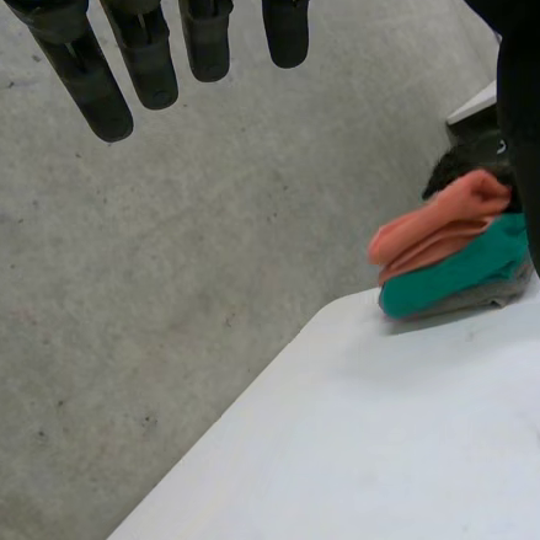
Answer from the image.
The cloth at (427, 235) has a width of seven centimetres.
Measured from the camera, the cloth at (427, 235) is sixty centimetres away.
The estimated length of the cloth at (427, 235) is nineteen centimetres.
